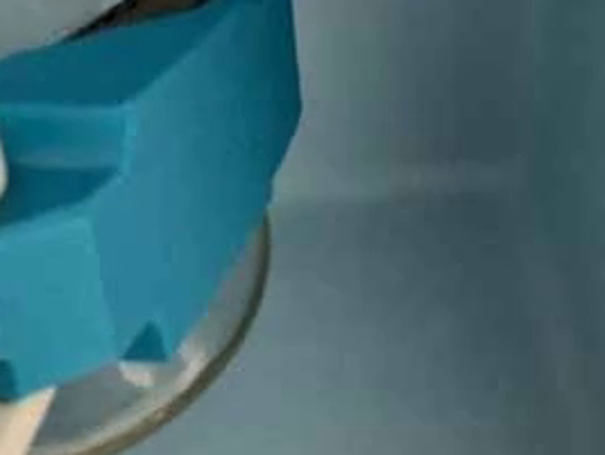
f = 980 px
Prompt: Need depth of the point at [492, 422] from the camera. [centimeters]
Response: ~24 cm

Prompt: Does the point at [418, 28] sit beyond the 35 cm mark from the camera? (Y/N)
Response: N

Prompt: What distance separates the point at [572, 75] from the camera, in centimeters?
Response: ~23 cm

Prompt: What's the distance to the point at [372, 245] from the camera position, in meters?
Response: ~0.29 m

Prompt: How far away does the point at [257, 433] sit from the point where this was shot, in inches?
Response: ~10 in

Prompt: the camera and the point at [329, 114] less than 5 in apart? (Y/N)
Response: N

